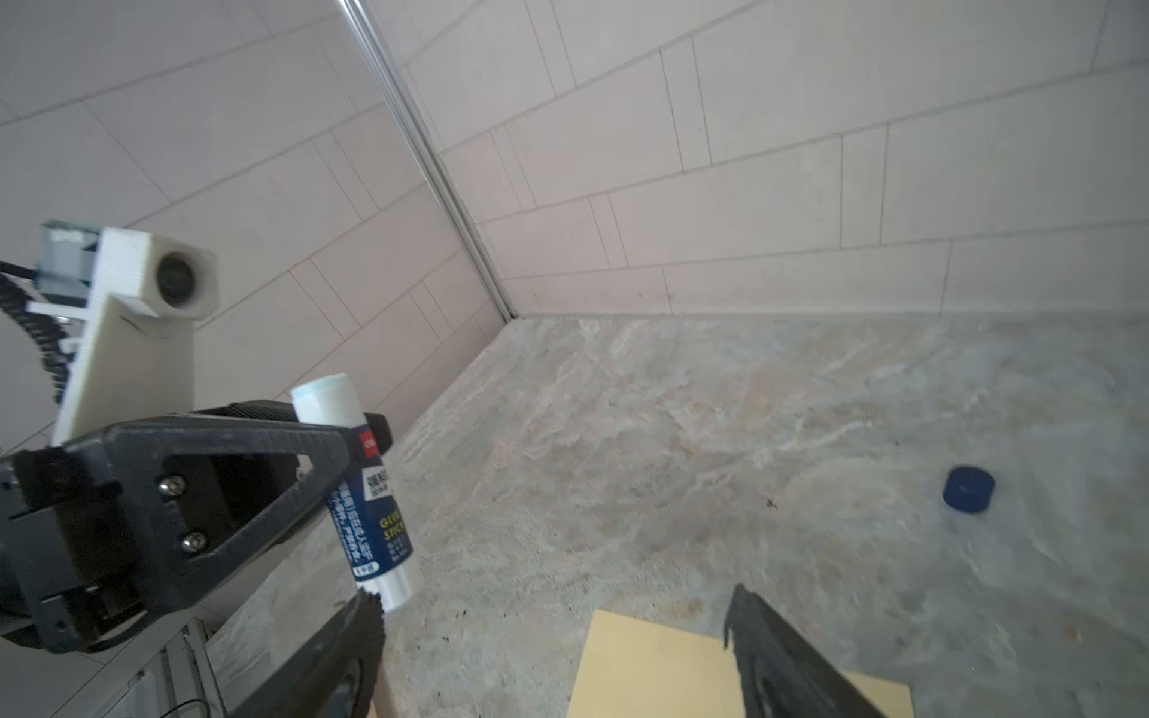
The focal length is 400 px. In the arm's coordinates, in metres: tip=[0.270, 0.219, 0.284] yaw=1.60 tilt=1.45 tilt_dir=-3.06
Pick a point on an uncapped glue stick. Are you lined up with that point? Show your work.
Uncapped glue stick: at (373, 497)
Going straight down, the gripper lands: below the image
Error right in the image ~ -0.081 m
Error up in the image ~ 0.065 m
Image right, in the arm's axes = (cos(yaw), sin(yaw)) = (cos(1.60), sin(1.60)) = (-0.029, 1.000)
Image up, in the arm's axes = (-sin(yaw), cos(yaw)) = (-1.000, -0.029)
Move = error right * image right + error up * image up = -0.081 * (-0.029, 1.000) + 0.065 * (-1.000, -0.029) = (-0.063, -0.083) m
New position = tip + move = (0.270, 0.219) + (-0.063, -0.083) = (0.207, 0.136) m
Length of the move = sqrt((-0.063)**2 + (-0.083)**2) = 0.104 m
Lined up (within 0.02 m)? 0.104 >= 0.02, so no
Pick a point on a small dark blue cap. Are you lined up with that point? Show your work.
Small dark blue cap: at (967, 490)
Going straight down, the gripper lands: below the image
Error right in the image ~ 0.234 m
Error up in the image ~ 0.156 m
Image right, in the arm's axes = (cos(yaw), sin(yaw)) = (cos(1.60), sin(1.60)) = (-0.029, 1.000)
Image up, in the arm's axes = (-sin(yaw), cos(yaw)) = (-1.000, -0.029)
Move = error right * image right + error up * image up = 0.234 * (-0.029, 1.000) + 0.156 * (-1.000, -0.029) = (-0.163, 0.229) m
New position = tip + move = (0.270, 0.219) + (-0.163, 0.229) = (0.107, 0.448) m
Length of the move = sqrt((-0.163)**2 + 0.229**2) = 0.281 m
Lined up (within 0.02 m)? 0.281 >= 0.02, so no
